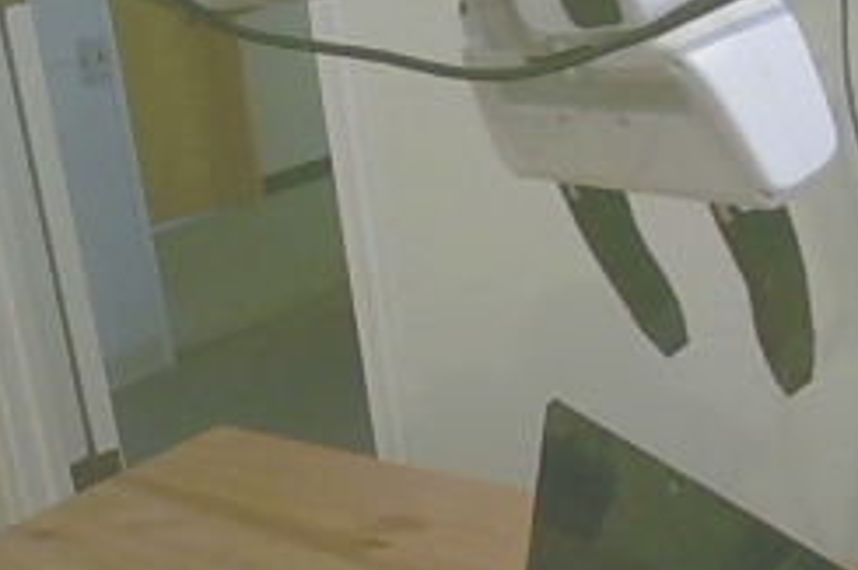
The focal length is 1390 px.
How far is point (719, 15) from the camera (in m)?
0.48
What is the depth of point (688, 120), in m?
0.51
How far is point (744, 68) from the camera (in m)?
0.48
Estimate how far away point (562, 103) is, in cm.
58.4
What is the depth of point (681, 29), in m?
0.48
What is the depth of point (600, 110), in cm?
56.1
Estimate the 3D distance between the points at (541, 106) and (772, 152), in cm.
13.9
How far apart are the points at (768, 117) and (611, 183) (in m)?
0.15
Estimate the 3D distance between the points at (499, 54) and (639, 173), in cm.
8.9
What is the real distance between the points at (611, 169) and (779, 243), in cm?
7.7
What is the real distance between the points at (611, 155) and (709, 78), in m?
0.10
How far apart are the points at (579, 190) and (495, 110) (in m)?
0.05
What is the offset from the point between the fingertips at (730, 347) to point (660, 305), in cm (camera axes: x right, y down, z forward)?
-2.6, -1.8, 2.9
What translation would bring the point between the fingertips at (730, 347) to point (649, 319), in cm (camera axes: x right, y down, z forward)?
-3.2, -1.2, 2.8
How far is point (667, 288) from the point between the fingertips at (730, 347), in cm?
4.6
